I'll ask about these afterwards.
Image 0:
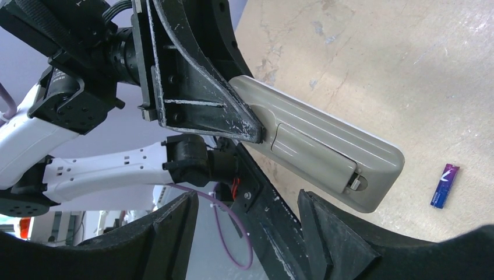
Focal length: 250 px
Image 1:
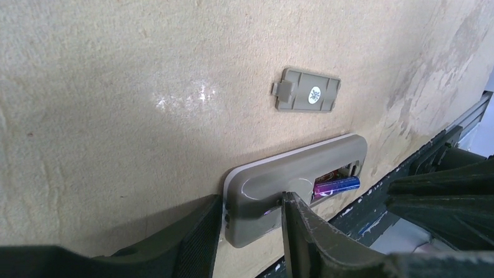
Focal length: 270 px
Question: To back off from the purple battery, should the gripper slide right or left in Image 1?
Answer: left

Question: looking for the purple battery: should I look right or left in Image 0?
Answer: right

